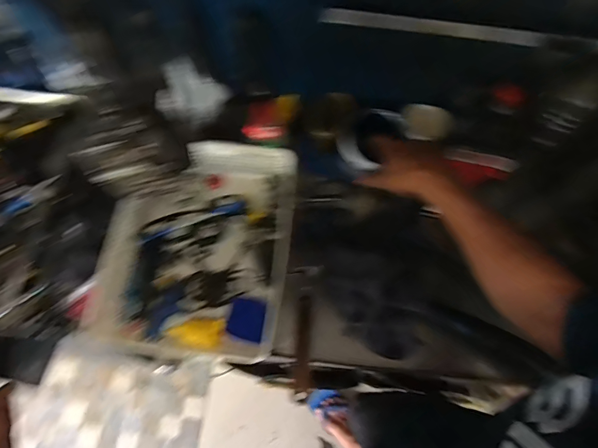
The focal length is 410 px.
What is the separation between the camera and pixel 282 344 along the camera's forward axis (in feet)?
2.03

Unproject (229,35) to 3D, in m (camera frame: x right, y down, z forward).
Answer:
(-0.101, -0.272, 0.595)

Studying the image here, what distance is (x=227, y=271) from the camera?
0.65m

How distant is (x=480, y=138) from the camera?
2.026ft

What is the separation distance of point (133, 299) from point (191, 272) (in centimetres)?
9.2

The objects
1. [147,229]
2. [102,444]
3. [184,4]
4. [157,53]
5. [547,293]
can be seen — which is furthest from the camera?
[102,444]

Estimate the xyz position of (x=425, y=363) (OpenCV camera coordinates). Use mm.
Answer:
(193, 213, 629)

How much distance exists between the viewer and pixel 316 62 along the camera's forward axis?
62.9 centimetres

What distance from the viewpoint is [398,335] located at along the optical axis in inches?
24.52

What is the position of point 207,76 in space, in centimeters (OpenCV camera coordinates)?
(-14.2, -22.9, 63.9)

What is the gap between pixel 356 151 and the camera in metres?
0.66

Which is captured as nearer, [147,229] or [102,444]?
[147,229]

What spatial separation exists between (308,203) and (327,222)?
5.7 centimetres

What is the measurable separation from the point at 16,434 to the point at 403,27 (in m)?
1.57

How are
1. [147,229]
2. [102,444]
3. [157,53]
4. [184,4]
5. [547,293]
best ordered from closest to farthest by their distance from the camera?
[547,293] < [184,4] < [157,53] < [147,229] < [102,444]

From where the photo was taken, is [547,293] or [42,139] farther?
[42,139]

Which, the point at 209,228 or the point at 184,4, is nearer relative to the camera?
the point at 184,4

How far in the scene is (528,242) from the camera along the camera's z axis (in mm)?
469

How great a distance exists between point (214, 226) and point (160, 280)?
12.1 centimetres

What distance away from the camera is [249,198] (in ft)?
2.34

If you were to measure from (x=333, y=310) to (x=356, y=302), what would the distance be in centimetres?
7.1

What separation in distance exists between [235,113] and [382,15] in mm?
283

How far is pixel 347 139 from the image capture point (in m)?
0.66
